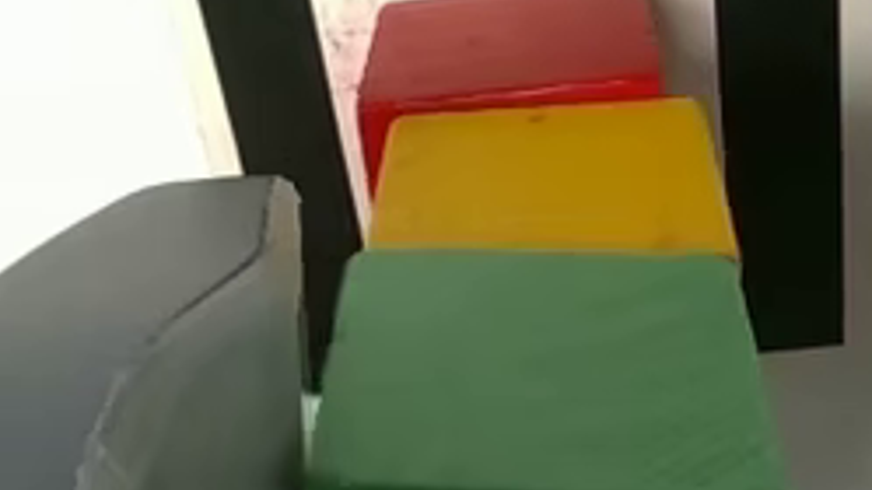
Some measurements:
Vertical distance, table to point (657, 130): 52mm.
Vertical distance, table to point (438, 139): 49mm.
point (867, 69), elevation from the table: 0mm.
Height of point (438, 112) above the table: 42mm.
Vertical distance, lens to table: 208mm.
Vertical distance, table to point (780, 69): 0mm.
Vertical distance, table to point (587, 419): 112mm.
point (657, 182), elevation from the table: 65mm.
